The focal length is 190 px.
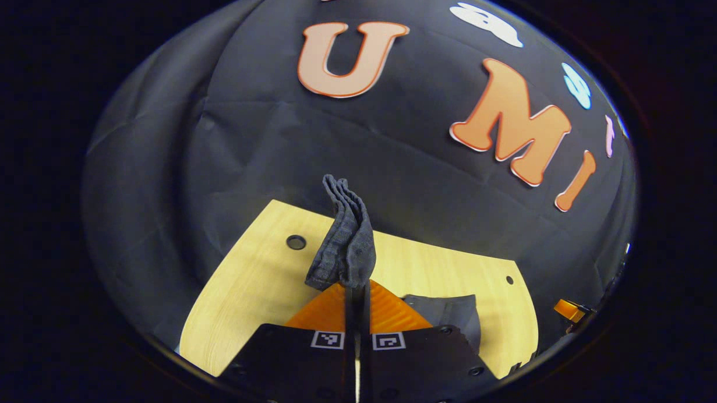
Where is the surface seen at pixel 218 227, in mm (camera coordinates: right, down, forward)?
(-598, 124, 624)

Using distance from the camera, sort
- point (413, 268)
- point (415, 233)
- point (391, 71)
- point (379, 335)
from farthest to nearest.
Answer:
point (415, 233)
point (413, 268)
point (391, 71)
point (379, 335)

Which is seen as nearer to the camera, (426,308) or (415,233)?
(426,308)

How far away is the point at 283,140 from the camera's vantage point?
1.857 ft

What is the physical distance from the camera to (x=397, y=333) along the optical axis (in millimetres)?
63

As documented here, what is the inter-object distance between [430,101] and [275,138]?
0.509m

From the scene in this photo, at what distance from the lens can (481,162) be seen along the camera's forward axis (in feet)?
1.628

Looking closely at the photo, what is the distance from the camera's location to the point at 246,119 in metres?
0.499

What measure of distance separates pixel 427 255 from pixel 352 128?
58.2 centimetres

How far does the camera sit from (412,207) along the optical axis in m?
0.672

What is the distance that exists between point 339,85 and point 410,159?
0.336m

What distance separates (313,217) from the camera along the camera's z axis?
658mm

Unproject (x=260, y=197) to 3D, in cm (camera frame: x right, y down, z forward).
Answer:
(-41.3, -2.1, 71.1)

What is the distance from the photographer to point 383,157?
574 millimetres

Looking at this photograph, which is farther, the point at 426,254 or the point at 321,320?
the point at 426,254

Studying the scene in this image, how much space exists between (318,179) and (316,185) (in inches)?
1.25

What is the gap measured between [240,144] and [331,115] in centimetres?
35.1

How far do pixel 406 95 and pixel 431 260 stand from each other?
0.646m

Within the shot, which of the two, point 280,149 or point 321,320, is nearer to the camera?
point 321,320

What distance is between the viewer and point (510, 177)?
488 millimetres

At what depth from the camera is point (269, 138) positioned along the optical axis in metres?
0.559

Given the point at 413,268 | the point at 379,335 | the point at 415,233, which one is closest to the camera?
the point at 379,335

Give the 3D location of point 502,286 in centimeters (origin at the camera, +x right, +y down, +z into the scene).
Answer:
(65.6, 43.6, 56.9)
